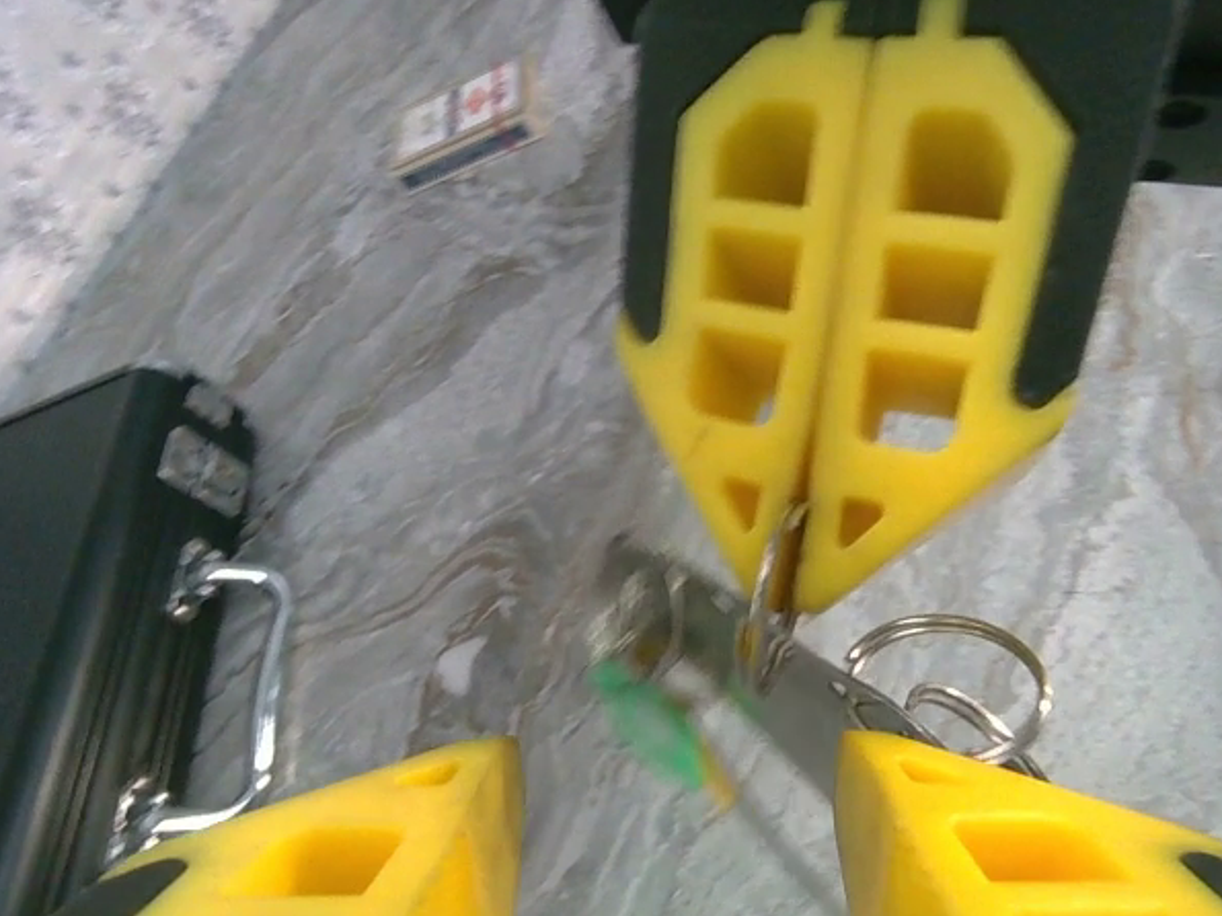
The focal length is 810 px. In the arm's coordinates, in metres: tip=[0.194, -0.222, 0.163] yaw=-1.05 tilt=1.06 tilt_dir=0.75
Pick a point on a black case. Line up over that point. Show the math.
Black case: at (130, 467)
Going straight down, the gripper lands at: (891, 895)
Gap right in the image ~ -0.265 m
Gap up in the image ~ 0.153 m
Image right, in the arm's axes = (cos(yaw), sin(yaw)) = (cos(-1.05), sin(-1.05)) = (0.498, -0.867)
Image up, in the arm's axes = (-sin(yaw), cos(yaw)) = (0.867, 0.498)
Move = gap right * image right + gap up * image up = -0.265 * (0.498, -0.867) + 0.153 * (0.867, 0.498) = (0.001, 0.306) m
New position = tip + move = (0.194, -0.222) + (0.001, 0.306) = (0.195, 0.084) m
Distance to move = sqrt(0.001**2 + 0.306**2) = 0.306 m
Lined up before the move (within 0.02 m)? 0.306 >= 0.02, so no
